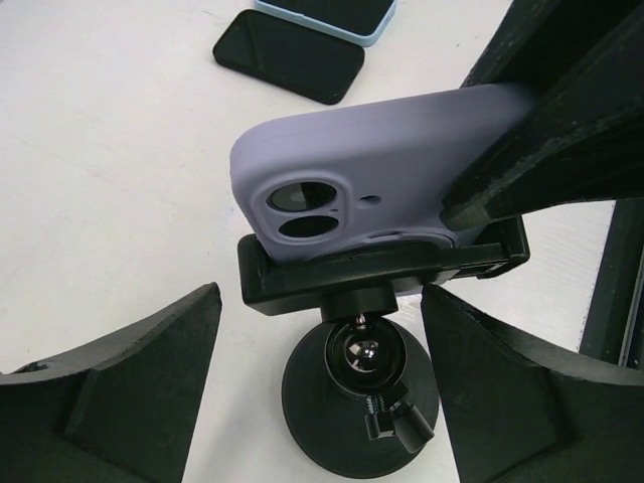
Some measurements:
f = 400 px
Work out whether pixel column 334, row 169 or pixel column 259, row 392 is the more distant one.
Pixel column 259, row 392
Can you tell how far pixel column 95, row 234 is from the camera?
34.8 cm
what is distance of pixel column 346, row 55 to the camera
39.9 cm
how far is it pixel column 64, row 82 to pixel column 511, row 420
50.7 cm
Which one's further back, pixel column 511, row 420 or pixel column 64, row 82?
Pixel column 64, row 82
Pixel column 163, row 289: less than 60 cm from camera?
Yes
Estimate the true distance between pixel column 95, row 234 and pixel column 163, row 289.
8.6 cm
